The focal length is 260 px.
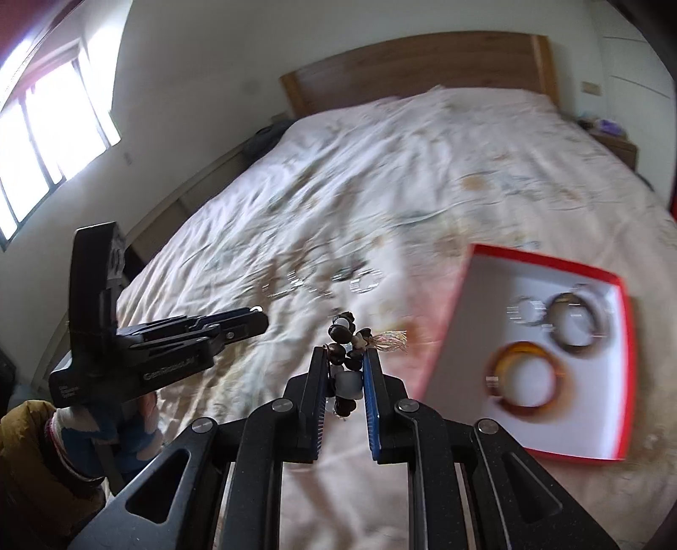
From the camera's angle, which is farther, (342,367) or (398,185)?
(398,185)

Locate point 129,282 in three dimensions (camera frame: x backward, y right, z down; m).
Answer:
(-1.136, -1.256, -0.036)

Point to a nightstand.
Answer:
[613, 143]

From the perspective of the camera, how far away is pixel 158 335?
0.167m

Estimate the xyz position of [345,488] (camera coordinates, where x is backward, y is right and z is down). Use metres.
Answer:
(-0.185, 0.000, 0.180)

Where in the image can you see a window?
(42, 140)

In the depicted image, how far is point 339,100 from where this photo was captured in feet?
4.830

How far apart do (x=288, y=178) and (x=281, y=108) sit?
141.1 centimetres

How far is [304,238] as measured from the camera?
44.3cm

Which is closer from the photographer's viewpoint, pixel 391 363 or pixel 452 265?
pixel 391 363

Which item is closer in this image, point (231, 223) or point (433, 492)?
point (433, 492)

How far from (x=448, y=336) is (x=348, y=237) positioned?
0.816ft

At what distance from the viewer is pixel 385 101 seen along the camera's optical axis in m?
1.163

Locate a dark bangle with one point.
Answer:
(577, 323)

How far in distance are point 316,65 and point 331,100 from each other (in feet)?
0.987

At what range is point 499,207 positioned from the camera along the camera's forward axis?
14.29 inches

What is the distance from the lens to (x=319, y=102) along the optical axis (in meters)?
1.522

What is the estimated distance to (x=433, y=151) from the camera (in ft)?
1.996

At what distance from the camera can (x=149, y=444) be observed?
5.20 inches

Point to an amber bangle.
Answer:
(527, 378)

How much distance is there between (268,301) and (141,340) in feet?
0.797

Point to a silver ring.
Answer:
(527, 313)
